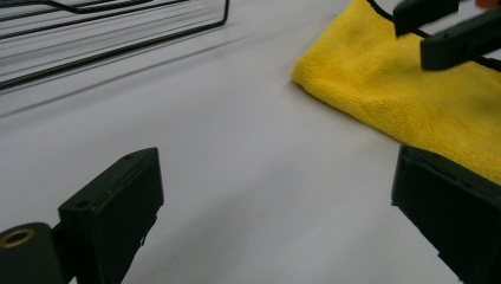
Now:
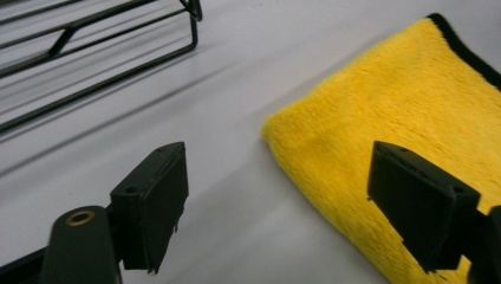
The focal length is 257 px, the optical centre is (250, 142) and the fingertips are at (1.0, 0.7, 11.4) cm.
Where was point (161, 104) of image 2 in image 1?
[204, 54]
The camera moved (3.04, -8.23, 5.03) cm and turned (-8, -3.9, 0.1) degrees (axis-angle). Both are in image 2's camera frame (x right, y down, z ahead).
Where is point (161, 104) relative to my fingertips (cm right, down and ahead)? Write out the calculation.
In image 1: (204, 54)
Lens distortion: small
Without the rotation = (204, 54) rotated by (8, 3.9, -0.1) degrees = (219, 13)
Disparity in y = 13 - 104 = -91 px
Pixels from centre = 13 - 142 = -129 px
Depth = (focal length × move down - pixels from centre × move ahead) / disparity = (257 × (-8.23) - (-129) × 5.03) / (-91) = (-2115.11 - (-648.87)) / (-91) = -1466.24 / (-91) = 16.1 cm
Right of the camera = (x - centre x) × depth / focal length = (161 - 250) × 16.1 / 257 = -5.6 cm
Down from the camera = (y - centre y) × depth / focal length = (104 - 142) × 16.1 / 257 = -2.4 cm
From the fingertips = (right, down, depth) - fingertips = (-5.6, -2.4, 16.1) - (1.0, 0.7, 11.4) = (-6.6, -3.1, 4.7) cm
If I closed now, would that point be between the fingertips? no
